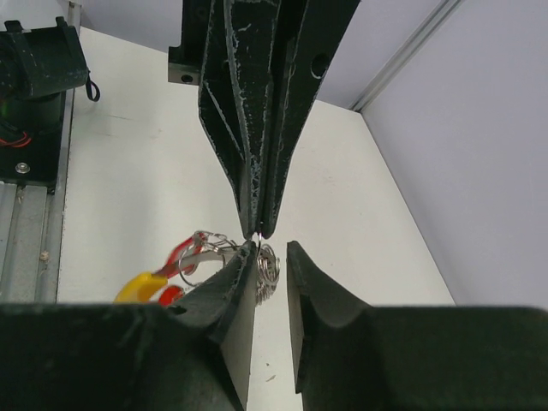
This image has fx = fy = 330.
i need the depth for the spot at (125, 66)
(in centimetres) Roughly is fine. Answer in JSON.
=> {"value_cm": 58}
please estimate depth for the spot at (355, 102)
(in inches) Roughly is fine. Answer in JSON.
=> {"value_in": 39}
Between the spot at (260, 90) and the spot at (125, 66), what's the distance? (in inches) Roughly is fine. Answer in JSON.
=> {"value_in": 22}
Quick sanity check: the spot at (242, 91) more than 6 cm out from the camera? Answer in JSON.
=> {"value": true}
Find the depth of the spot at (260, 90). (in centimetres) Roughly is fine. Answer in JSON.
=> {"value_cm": 13}
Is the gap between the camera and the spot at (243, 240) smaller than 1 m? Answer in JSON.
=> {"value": true}
